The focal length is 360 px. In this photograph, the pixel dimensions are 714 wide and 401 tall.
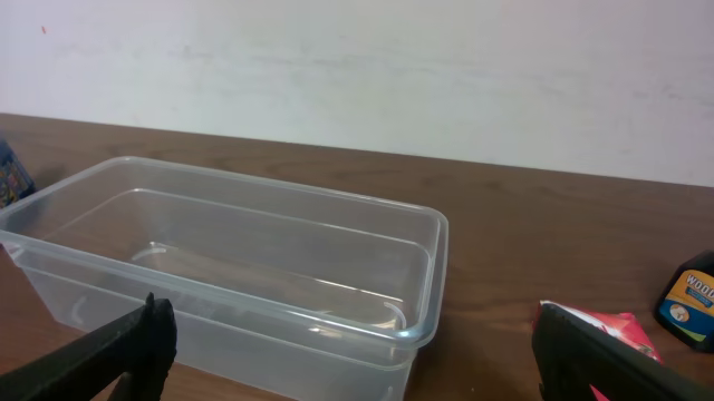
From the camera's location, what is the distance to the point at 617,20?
0.463m

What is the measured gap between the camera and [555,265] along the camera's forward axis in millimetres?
384

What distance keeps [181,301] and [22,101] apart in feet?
2.586

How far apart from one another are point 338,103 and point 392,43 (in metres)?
0.123

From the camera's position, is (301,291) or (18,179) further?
(18,179)

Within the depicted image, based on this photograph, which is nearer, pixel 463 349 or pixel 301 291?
pixel 463 349

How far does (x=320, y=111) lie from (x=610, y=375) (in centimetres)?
57.1

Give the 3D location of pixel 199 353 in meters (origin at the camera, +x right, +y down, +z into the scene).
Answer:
(-0.109, 0.109, 0.253)

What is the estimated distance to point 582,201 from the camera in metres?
0.505

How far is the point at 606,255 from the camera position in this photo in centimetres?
40.0

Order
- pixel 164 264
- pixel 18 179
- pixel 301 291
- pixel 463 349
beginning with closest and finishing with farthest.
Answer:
pixel 463 349
pixel 301 291
pixel 164 264
pixel 18 179

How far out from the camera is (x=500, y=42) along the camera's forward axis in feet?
1.641

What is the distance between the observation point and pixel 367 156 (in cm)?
60.4

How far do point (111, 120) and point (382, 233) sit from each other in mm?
655

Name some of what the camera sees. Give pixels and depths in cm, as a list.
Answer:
- small bottle (690, 301): 28.9 cm

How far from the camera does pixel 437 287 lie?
21.9cm

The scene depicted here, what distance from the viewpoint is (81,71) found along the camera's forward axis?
0.653 meters

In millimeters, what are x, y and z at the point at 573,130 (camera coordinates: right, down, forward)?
(331, -102, 540)
